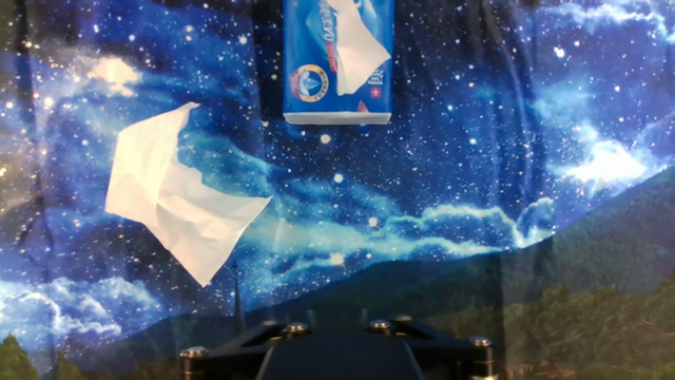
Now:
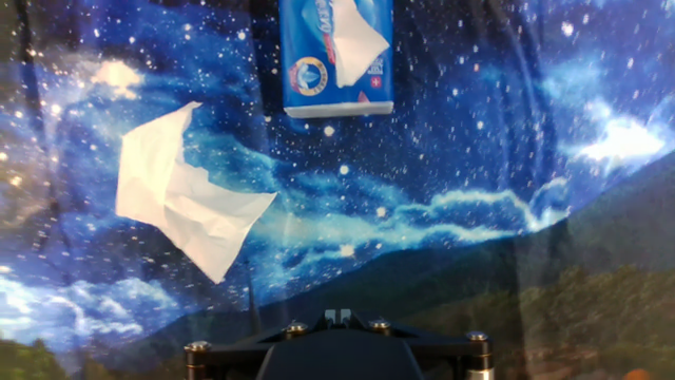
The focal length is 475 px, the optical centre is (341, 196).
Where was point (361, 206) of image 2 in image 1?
[353, 215]
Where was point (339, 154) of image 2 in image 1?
[334, 162]
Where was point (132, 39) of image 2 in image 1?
[132, 37]
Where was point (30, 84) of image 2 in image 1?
[23, 76]
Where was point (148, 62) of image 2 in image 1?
[147, 61]
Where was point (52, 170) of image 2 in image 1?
[40, 163]
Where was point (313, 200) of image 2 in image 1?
[306, 206]
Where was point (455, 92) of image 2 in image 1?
[449, 107]
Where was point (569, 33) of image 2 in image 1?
[560, 55]
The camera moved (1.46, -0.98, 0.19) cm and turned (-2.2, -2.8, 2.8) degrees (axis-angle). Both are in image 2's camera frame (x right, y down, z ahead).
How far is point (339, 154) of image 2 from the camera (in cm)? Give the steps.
Match in image 1: (334, 162)
Lens distortion: small
With the camera's turn undone = (334, 162) rotated by (2.2, 2.8, -2.8) degrees = (355, 143)
Shift in x = 355 - 339 = 16 px
Pixels from centre = 355 - 341 = 14 px
Depth = (focal length × move right - pixels from centre × move ahead) / shift = (475 × 1.46 - 14 × 0.19) / 16 = (693.5 - 2.66) / 16 = 690.84 / 16 = 43.2 cm
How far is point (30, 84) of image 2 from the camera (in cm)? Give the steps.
Match in image 1: (23, 76)
Lens distortion: small
With the camera's turn undone = (23, 76) rotated by (2.2, 2.8, -2.8) degrees = (47, 75)
Shift in x = 47 - 30 = 17 px
Pixels from centre = 47 - 341 = -294 px
Depth = (focal length × move right - pixels from centre × move ahead) / shift = (475 × 1.46 - (-294) × 0.19) / 17 = (693.5 - (-55.86)) / 17 = 749.36 / 17 = 44.1 cm
